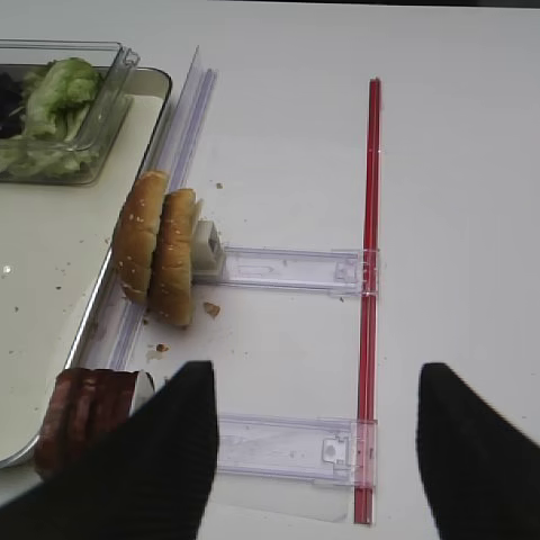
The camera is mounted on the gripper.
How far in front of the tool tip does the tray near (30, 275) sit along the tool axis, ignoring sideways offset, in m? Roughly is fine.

0.27 metres

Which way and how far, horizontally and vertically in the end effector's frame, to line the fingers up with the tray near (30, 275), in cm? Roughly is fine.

Left by 21 centimetres and down by 9 centimetres

